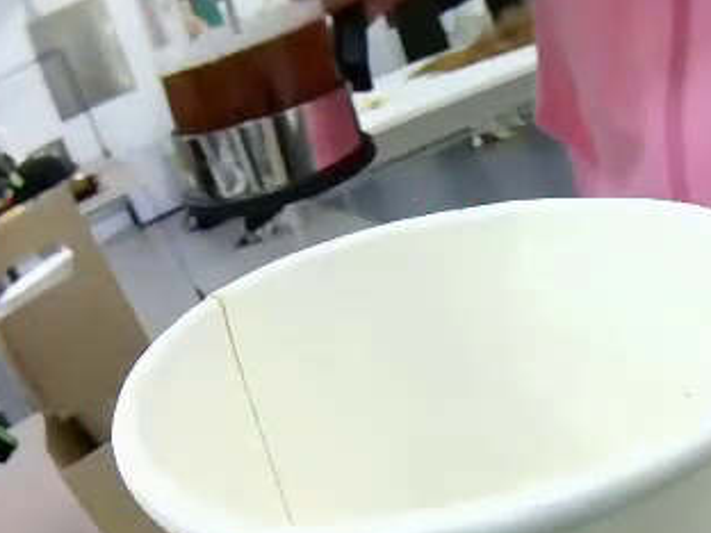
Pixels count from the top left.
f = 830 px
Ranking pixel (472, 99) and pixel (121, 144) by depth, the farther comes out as pixel (121, 144).
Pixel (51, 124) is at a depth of 5.57 metres.
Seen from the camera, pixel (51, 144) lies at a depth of 5.58 metres.
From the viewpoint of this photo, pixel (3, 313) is 0.49 metres away.
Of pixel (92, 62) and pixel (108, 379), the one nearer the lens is pixel (108, 379).
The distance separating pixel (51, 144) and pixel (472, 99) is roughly 4.70 metres.
